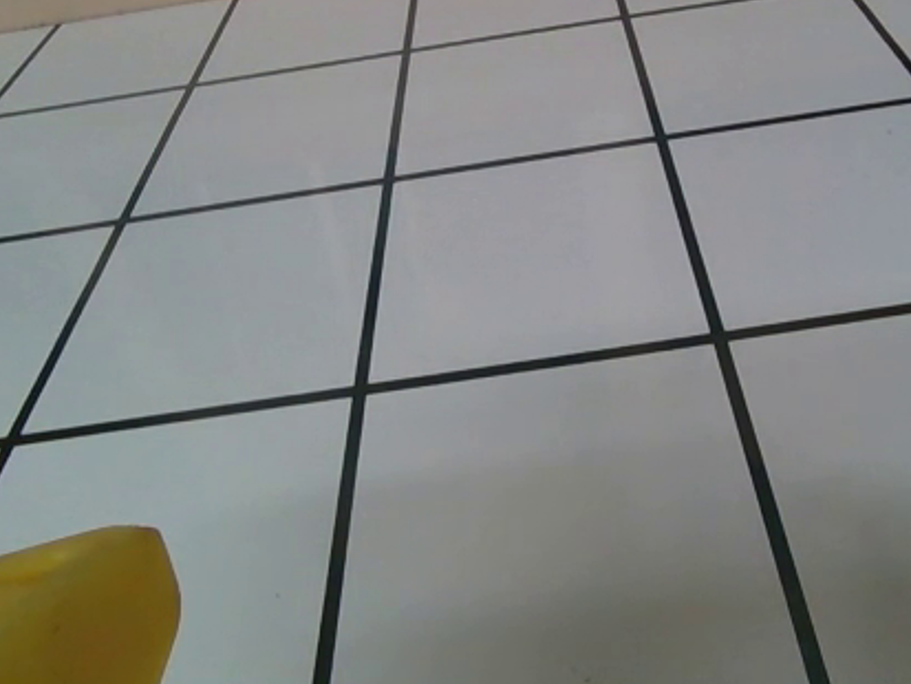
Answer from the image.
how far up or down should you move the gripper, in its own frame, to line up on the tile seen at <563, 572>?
down by 8 centimeters

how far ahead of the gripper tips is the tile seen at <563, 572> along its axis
7 centimeters

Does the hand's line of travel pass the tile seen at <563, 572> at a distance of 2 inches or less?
no

